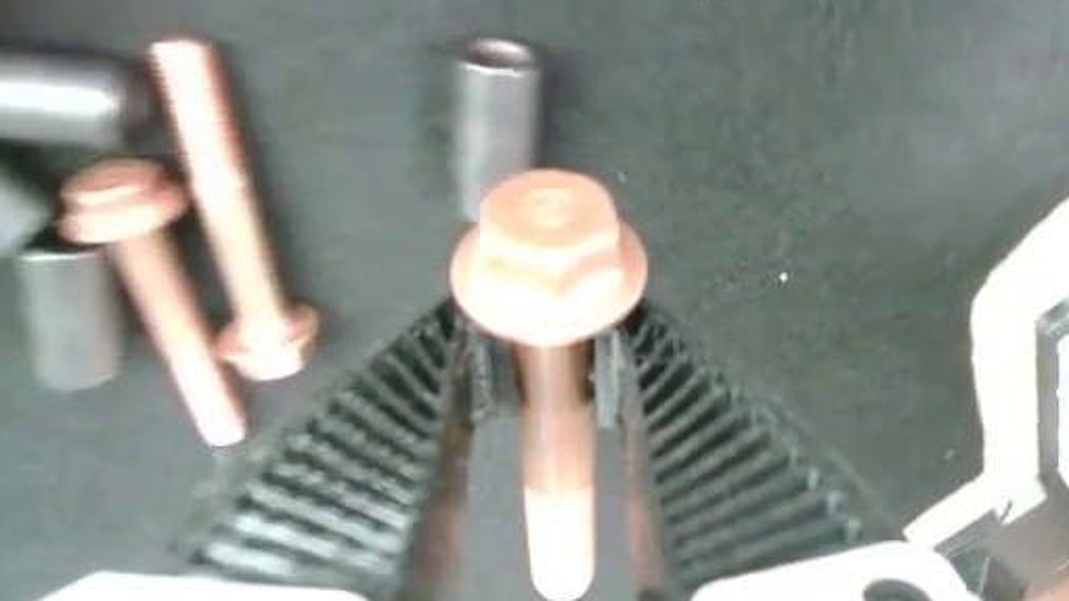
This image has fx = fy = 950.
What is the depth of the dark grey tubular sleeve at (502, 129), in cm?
19.4
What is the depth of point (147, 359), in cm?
21.8
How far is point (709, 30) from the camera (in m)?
0.188
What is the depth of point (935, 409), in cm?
23.2
